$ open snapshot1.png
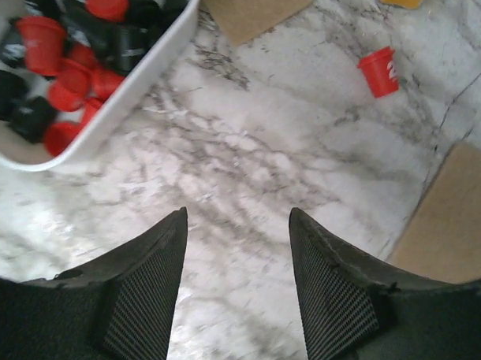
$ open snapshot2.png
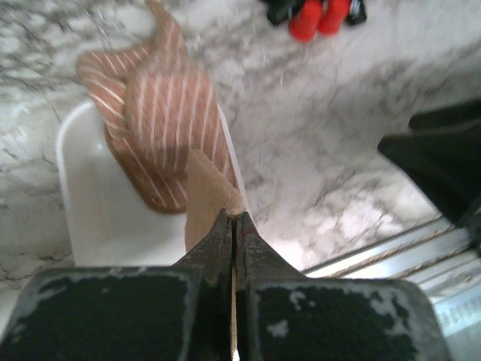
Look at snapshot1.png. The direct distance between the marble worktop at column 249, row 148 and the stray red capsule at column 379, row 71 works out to 147 millimeters.
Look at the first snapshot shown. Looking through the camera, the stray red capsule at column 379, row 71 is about 297 millimeters away.
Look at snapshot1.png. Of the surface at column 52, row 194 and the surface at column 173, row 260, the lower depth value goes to the surface at column 173, row 260.
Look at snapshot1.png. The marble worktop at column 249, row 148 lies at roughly 323 millimeters from the camera.
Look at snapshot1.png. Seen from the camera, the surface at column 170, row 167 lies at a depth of 323 millimeters.
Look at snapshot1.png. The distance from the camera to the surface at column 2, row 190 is 323 millimeters.
